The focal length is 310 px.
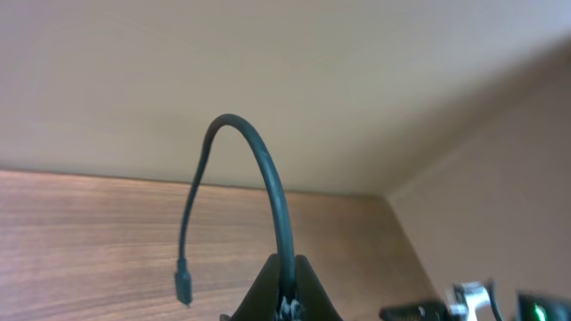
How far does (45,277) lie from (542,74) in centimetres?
111.3

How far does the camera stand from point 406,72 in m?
0.599

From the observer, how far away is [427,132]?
807 millimetres

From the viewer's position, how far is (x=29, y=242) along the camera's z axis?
44.9 centimetres

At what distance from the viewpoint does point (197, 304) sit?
0.523 metres

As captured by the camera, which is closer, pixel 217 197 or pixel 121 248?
pixel 121 248

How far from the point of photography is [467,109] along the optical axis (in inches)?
30.44

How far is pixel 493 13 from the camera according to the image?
545 millimetres

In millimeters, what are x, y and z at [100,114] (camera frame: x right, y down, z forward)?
(-287, -71, 473)

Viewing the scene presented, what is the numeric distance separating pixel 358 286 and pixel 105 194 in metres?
0.601

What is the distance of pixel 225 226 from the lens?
65.0cm

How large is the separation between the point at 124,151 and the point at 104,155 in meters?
0.033

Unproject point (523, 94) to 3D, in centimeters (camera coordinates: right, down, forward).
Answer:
(63.9, -17.9, 79.5)

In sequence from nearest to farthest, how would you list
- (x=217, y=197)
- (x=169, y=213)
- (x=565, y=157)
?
(x=169, y=213)
(x=217, y=197)
(x=565, y=157)

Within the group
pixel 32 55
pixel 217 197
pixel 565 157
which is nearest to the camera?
pixel 32 55

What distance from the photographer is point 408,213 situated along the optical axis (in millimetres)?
1019

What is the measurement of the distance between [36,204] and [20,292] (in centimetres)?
13.7

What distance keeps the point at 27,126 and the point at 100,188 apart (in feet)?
0.497

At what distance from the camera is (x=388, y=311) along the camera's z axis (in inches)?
16.52

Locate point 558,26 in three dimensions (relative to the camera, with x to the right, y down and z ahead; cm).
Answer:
(57.5, -28.2, 62.6)

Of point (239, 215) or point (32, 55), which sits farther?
point (239, 215)

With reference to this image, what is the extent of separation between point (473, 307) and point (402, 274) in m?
0.484

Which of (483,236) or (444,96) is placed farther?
(483,236)
